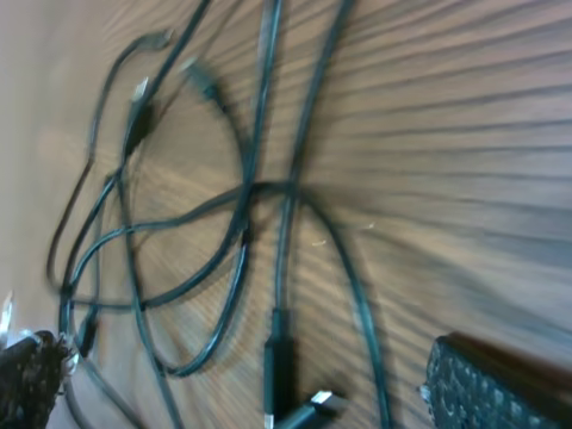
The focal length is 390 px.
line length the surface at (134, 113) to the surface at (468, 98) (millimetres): 240
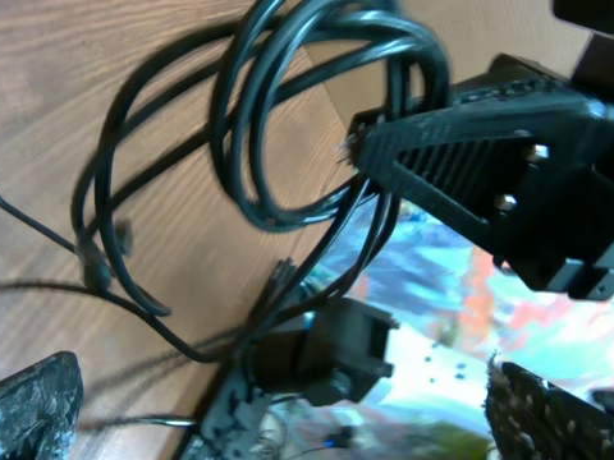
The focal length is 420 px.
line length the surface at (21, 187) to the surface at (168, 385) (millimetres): 211
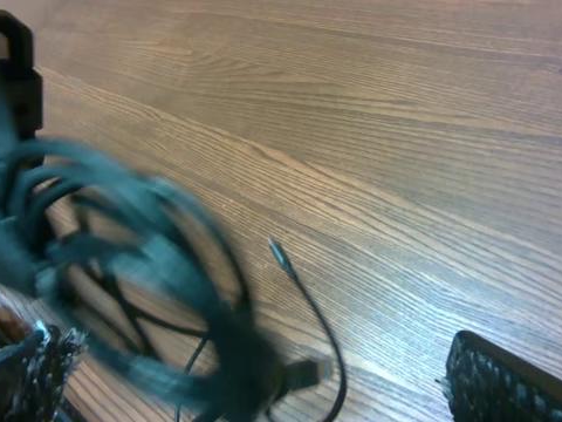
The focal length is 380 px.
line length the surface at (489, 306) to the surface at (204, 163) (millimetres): 362
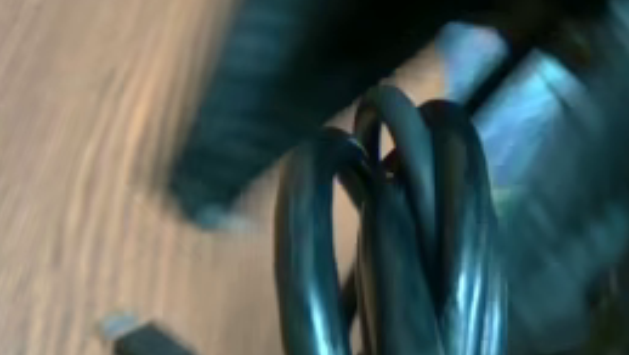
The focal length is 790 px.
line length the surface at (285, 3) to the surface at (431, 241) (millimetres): 41
